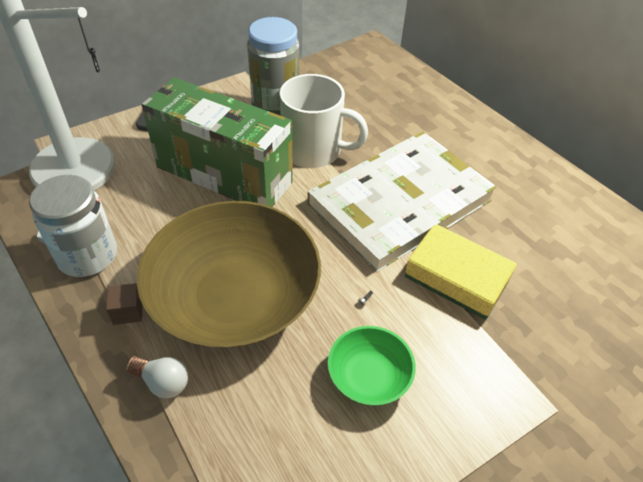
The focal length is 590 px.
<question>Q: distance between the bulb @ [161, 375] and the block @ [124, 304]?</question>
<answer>~9.8 centimetres</answer>
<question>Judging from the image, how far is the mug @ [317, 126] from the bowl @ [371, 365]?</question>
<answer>~30.2 centimetres</answer>
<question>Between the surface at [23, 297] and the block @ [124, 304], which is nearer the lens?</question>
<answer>the block @ [124, 304]</answer>
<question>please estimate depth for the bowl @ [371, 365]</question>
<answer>~58.5 centimetres</answer>
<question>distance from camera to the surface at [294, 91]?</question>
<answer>~76.1 centimetres</answer>
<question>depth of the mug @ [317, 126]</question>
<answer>~72.0 centimetres</answer>
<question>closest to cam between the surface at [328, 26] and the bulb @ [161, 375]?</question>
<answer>the bulb @ [161, 375]</answer>
